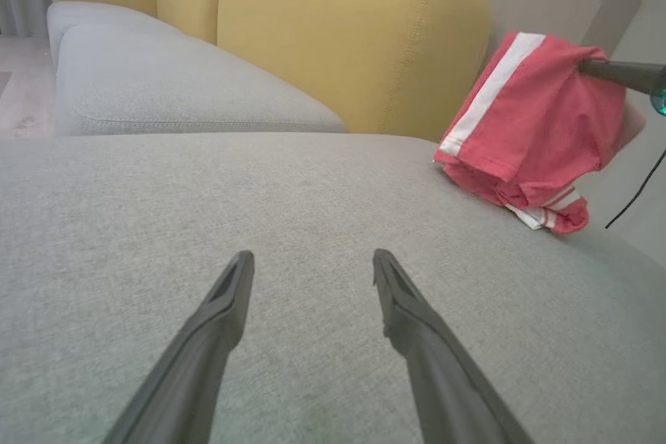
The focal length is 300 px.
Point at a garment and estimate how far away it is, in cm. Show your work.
Pixel: (533, 124)
Endpoints: (473, 87), (610, 160)
Size in the image = √((610 - 473)² + (160 - 87)²) = 155 px
Actual size ≈ 15.6 cm
Distance = focal length × actual size / size in the image = 300 × 15.6 / 155 = 30.2 cm
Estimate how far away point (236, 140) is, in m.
0.34
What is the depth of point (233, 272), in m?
0.10
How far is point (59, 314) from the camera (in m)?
0.13
